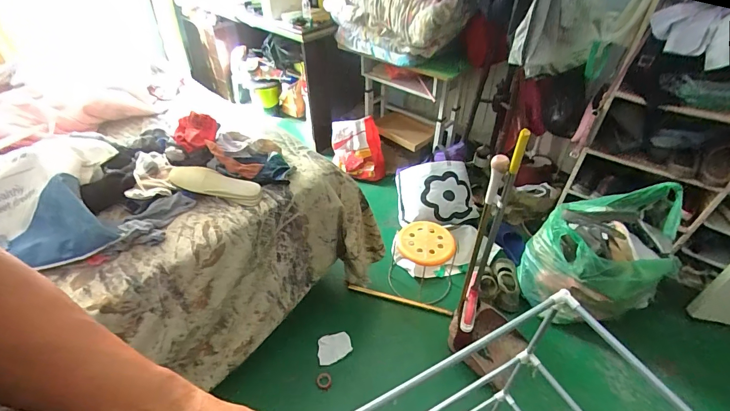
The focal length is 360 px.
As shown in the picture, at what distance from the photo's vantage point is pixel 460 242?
1698 mm

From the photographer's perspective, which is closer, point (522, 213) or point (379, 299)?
point (379, 299)

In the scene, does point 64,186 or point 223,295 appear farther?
point 223,295

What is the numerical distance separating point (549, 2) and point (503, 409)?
1431mm

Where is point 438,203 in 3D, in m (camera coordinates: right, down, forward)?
(0.351, -0.008, 1.739)

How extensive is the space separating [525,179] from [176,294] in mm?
1786

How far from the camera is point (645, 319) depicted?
1.665 m

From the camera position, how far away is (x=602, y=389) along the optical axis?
1.416 meters

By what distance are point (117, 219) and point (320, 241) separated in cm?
58.8

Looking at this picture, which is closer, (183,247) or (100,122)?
(183,247)

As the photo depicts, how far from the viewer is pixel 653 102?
133.8cm

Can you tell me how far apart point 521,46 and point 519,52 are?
3.8 cm

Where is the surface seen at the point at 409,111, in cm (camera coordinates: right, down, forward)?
(27.6, -58.5, 226.9)

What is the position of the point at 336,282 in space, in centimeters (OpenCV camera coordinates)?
(-12.8, 34.4, 163.5)

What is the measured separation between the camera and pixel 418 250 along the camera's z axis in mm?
1483

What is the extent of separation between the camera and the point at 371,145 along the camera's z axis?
2145 millimetres

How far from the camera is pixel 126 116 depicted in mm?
1338

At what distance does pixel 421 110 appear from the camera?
87.78 inches

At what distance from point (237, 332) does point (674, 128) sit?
5.543 ft

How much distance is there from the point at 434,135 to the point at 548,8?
917 mm

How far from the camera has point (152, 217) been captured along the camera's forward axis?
0.942m

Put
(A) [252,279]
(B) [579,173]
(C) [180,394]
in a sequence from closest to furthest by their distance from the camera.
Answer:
(C) [180,394] → (A) [252,279] → (B) [579,173]

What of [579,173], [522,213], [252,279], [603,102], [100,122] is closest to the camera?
[252,279]
